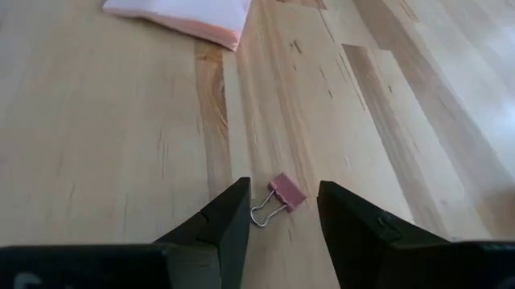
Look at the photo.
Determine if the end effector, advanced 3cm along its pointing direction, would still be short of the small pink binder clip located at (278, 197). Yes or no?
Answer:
no
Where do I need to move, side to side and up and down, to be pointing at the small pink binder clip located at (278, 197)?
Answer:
Just 0.3cm left and 1.3cm down.
